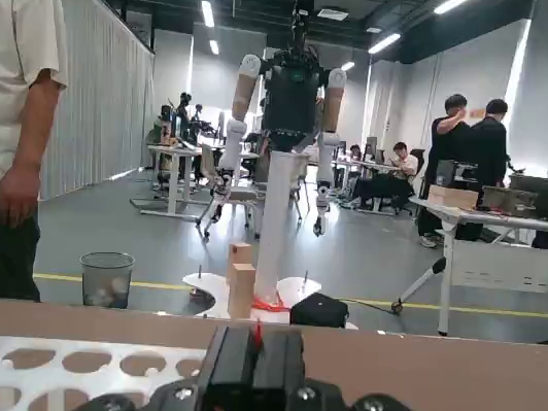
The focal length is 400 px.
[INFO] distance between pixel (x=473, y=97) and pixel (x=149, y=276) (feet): 19
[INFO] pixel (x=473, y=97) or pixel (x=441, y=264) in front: pixel (x=441, y=264)
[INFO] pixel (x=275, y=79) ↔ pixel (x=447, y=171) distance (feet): 4
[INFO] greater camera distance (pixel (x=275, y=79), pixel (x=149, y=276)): pixel (x=149, y=276)
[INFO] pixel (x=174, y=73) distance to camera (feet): 24
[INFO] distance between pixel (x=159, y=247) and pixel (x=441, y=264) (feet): 7
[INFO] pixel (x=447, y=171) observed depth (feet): 7
